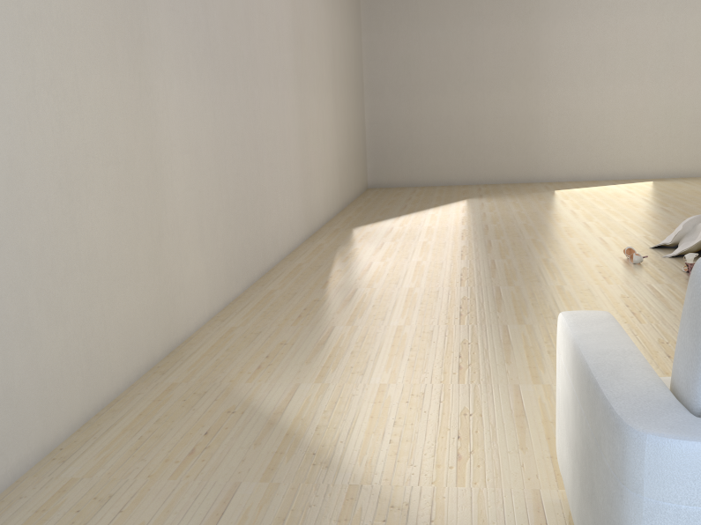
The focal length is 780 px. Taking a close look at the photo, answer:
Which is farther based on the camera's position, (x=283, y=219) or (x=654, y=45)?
(x=654, y=45)

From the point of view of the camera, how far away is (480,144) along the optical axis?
1135 centimetres

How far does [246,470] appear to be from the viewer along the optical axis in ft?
8.14

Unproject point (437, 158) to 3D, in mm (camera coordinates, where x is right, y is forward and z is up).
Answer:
(1276, 11478, 1514)

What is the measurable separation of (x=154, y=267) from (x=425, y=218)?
4.86m

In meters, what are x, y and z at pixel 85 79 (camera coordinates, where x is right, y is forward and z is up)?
(-1.02, 3.01, 0.70)

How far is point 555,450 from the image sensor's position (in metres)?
2.53

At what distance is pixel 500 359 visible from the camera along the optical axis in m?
3.46

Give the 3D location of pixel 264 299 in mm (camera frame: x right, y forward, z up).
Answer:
(-531, 4845, -227)

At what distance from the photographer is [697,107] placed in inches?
427

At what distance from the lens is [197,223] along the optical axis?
4226mm

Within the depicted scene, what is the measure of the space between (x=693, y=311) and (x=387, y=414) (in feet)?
5.50

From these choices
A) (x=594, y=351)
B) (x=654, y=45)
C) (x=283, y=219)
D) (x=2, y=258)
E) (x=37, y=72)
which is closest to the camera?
(x=594, y=351)

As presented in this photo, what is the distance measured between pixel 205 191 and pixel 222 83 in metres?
0.78

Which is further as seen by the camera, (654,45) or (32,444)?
(654,45)

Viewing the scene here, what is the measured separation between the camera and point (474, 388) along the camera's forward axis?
3.13m

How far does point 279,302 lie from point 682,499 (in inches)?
142

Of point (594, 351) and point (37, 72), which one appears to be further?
point (37, 72)

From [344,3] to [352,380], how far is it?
7.38 meters

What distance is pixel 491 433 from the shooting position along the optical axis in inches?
105

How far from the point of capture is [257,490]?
7.70ft

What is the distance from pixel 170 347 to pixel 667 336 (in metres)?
2.38

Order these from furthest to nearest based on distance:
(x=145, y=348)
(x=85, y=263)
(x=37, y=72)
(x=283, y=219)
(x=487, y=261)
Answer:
1. (x=283, y=219)
2. (x=487, y=261)
3. (x=145, y=348)
4. (x=85, y=263)
5. (x=37, y=72)
